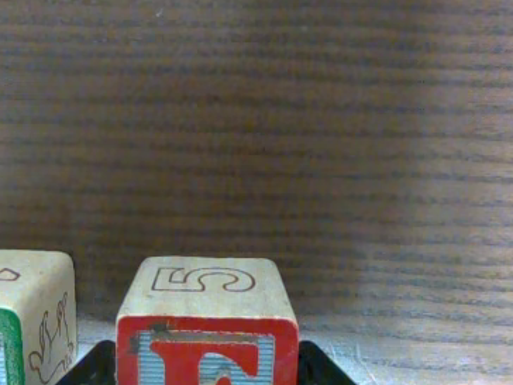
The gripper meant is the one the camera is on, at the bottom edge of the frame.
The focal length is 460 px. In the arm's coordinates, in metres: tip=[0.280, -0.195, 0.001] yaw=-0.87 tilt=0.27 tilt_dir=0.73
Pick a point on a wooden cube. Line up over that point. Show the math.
Wooden cube: at (205, 320)
Going straight down, the gripper lands at: (196, 368)
Gap right in the image ≈ 0.002 m
Gap up in the image ≈ 0.019 m
Image right, in the arm's axes = (cos(yaw), sin(yaw)) = (cos(-0.87), sin(-0.87)) = (0.645, -0.764)
Image up, in the arm's axes = (-sin(yaw), cos(yaw)) = (0.764, 0.645)
Move = gap right · image right + gap up · image up = 0.002 · (0.645, -0.764) + 0.019 · (0.764, 0.645) = (0.016, 0.011) m
New position = tip + move = (0.280, -0.195) + (0.016, 0.011) = (0.296, -0.184) m
Length of the move = √(0.016² + 0.011²) = 0.019 m
Lined up already (within 0.02 m)? 0.019 < 0.02, so yes
